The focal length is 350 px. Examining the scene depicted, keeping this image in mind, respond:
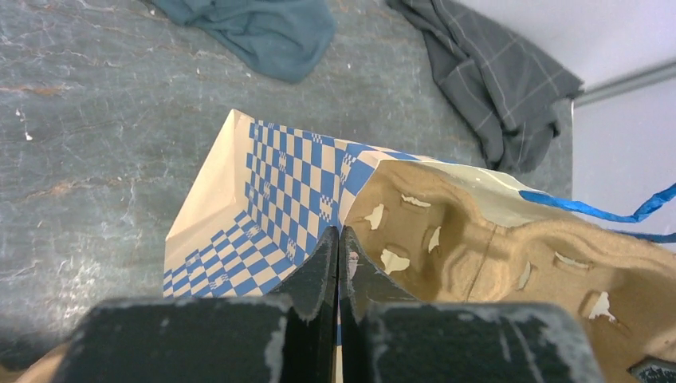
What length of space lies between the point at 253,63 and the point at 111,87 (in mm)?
159

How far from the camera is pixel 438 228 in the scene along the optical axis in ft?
0.719

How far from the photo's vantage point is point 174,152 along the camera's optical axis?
39.0 centimetres

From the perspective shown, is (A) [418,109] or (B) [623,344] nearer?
(B) [623,344]

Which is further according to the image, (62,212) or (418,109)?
(418,109)

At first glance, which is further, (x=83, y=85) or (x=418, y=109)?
(x=418, y=109)

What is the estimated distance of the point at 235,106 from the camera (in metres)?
0.425

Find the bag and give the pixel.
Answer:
[271,183]

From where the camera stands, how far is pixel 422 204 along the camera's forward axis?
0.220 m

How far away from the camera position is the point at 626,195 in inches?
25.93

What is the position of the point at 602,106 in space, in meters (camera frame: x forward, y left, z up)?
(0.729, -0.553, 0.184)

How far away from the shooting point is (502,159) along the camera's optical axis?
0.597m

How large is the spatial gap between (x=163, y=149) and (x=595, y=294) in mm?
410

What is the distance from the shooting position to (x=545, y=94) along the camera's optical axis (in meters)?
0.565

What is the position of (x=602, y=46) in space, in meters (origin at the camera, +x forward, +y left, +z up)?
(0.618, -0.469, 0.264)

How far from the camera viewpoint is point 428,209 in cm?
22.0

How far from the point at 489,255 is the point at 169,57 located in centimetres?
39.9

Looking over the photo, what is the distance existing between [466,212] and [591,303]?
0.310ft
